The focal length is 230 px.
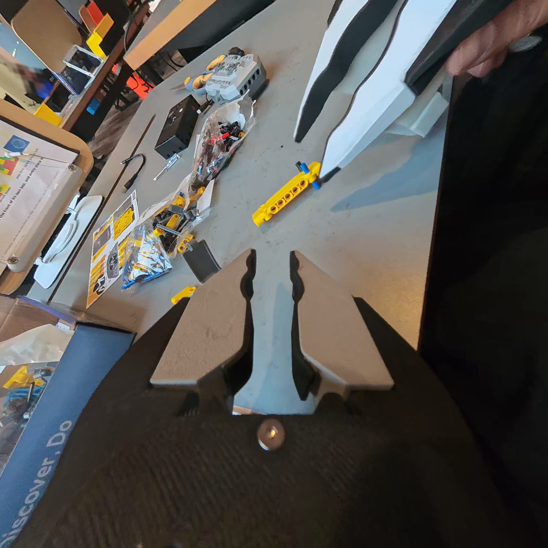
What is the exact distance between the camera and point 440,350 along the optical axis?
8.63 inches

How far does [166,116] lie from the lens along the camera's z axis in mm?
505

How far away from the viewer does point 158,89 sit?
0.634 meters

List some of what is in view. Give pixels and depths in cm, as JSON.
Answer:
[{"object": "panel", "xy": [284, 197], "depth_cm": 19.7}, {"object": "grey motor block", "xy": [234, 77], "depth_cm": 30.0}]

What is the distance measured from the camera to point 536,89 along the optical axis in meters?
0.163

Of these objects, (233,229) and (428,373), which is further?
(233,229)

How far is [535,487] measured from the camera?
0.510 ft

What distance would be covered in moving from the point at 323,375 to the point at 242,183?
0.240 m

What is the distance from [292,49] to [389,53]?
0.960ft

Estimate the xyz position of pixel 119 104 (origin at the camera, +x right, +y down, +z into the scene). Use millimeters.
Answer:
(-2611, -2862, 3878)

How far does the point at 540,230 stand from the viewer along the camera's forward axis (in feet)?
0.618

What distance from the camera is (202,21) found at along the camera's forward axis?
0.508 meters

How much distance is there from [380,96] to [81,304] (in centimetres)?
44.7

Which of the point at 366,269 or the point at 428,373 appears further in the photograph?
the point at 366,269

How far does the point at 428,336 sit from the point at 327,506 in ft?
0.780

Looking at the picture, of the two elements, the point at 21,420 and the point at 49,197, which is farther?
the point at 49,197

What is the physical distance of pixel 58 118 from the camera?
1.474 meters

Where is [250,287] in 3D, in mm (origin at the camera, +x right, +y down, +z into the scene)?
(-11, 6, 107)
